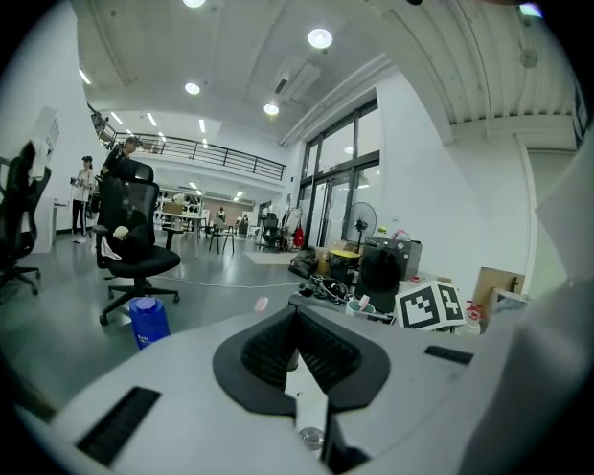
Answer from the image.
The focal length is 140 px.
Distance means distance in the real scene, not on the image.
Query: How far apart, point to point, are pixel 365,253 and pixel 310,106? No need to be exact.
Result: approx 5.6 metres
Query: Tell me the distance from the viewpoint to pixel 340,280. No need to be exact.
Result: Approximately 2.2 metres.
Query: What's the distance from my viewpoint to pixel 195,296? No need to be exact.
Result: That's 1.2 metres.
Query: In this image, is pixel 296,189 over 8 metres away from the camera?
Result: no
Query: What's the range from the camera to pixel 310,106? No need to be exact.
Result: Depth: 4.2 metres.
